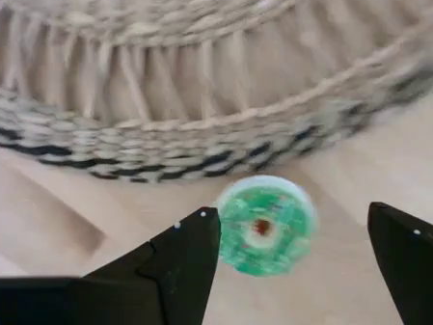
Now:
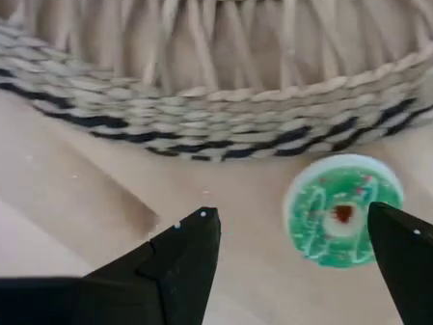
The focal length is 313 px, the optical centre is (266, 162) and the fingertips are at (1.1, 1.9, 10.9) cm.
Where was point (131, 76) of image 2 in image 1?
[73, 111]
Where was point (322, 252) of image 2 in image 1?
[242, 260]
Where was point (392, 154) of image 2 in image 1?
[306, 173]
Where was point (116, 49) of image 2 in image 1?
[59, 89]
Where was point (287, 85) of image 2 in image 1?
[209, 116]
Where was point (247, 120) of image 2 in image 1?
[177, 146]
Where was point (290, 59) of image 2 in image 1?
[210, 95]
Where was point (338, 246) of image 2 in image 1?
[257, 256]
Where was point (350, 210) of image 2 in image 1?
[268, 225]
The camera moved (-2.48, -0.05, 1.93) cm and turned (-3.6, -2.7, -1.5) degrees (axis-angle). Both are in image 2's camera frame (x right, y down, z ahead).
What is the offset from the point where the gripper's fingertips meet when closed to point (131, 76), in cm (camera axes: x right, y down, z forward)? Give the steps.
In image 1: (73, 111)
Lens distortion: small
Without the rotation = (73, 111) rotated by (3.6, 2.7, 1.5) degrees = (92, 87)
Parallax in x = 92 − 131 = -39 px
Pixels from centre = 92 − 266 = -174 px
Depth = (focal length × move right − pixels from centre × move ahead) ÷ parallax = (313 × (-2.48) − (-174) × 1.93) ÷ (-39) = (-776.24 − (-335.82)) ÷ (-39) = -440.42 ÷ (-39) = 11.3 cm
Right of the camera = (x − centre x) × depth ÷ focal length = (131 − 266) × 11.3 ÷ 313 = -4.9 cm
Down from the camera = (y − centre y) × depth ÷ focal length = (76 − 162) × 11.3 ÷ 313 = -3.1 cm
From the fingertips = (right, down, depth) − fingertips = (-4.9, -3.1, 11.3) − (1.1, 1.9, 10.9) = (-6.0, -5.0, 0.4) cm
Between the fingers? no
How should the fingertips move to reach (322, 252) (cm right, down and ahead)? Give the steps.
In image 1: (242, 260)
Lens distortion: small
Without the rotation = (242, 260) rotated by (3.6, 2.7, 1.5) degrees = (255, 238)
Parallax in x = 255 − 322 = -67 px
Pixels from centre = 255 − 266 = -11 px
Depth = (focal length × move right − pixels from centre × move ahead) ÷ parallax = (313 × (-2.48) − (-11) × 1.93) ÷ (-67) = (-776.24 − (-21.23)) ÷ (-67) = -755.01 ÷ (-67) = 11.3 cm
Right of the camera = (x − centre x) × depth ÷ focal length = (322 − 266) × 11.3 ÷ 313 = 2.0 cm
Down from the camera = (y − centre y) × depth ÷ focal length = (252 − 162) × 11.3 ÷ 313 = 3.2 cm
From the fingertips = (right, down, depth) − fingertips = (2.0, 3.2, 11.3) − (1.1, 1.9, 10.9) = (0.9, 1.3, 0.4) cm
Between the fingers? maybe
